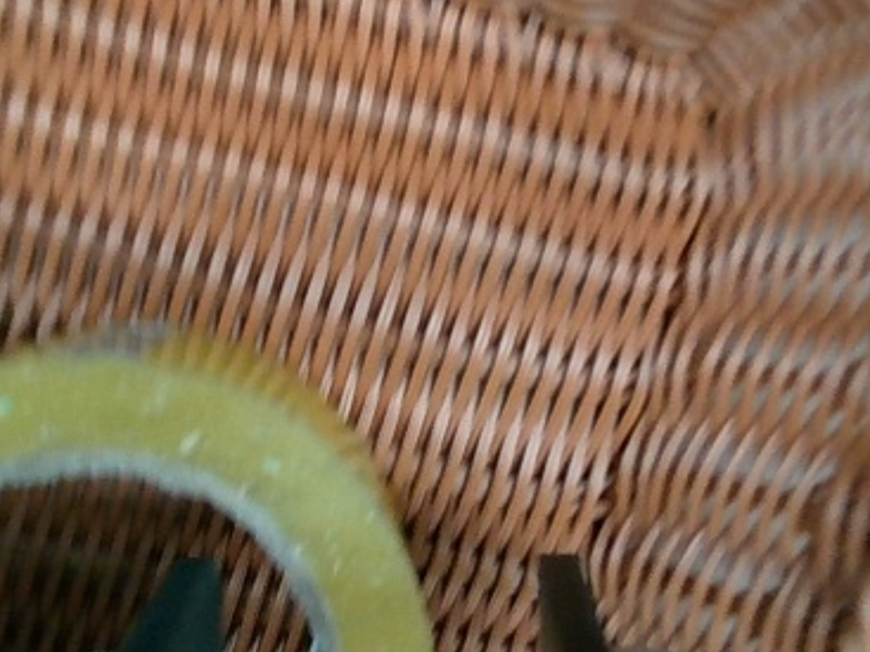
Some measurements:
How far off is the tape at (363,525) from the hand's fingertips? 0.028 metres
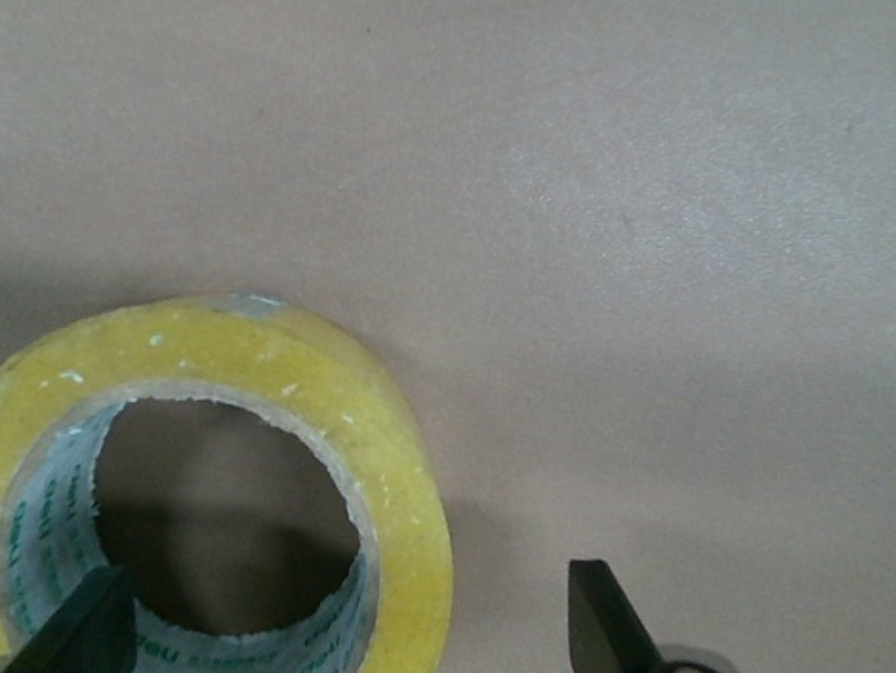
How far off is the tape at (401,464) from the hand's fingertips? 0.036 metres
